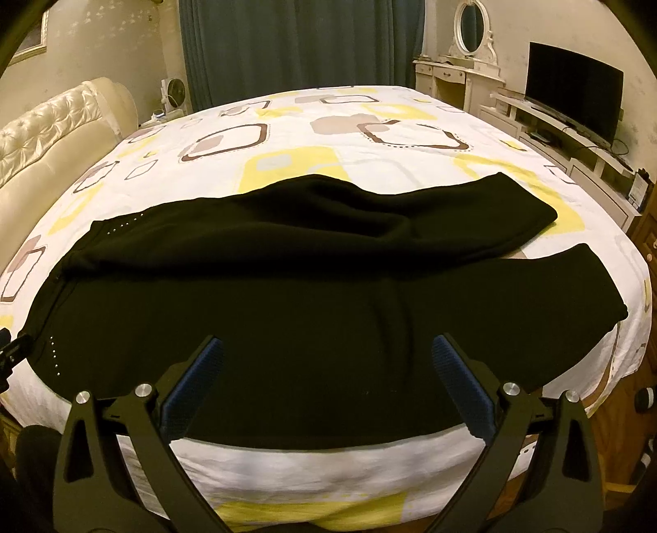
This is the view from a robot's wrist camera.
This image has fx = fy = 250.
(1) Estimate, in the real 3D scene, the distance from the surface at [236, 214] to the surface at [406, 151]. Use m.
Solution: 0.321 meters
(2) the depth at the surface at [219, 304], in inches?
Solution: 8.0 inches
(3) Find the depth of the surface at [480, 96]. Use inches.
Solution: 59.6 inches
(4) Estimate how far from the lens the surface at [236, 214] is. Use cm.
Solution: 28.6 centimeters
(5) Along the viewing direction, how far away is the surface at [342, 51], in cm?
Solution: 206.8 centimeters
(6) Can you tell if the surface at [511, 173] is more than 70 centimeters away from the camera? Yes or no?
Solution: no
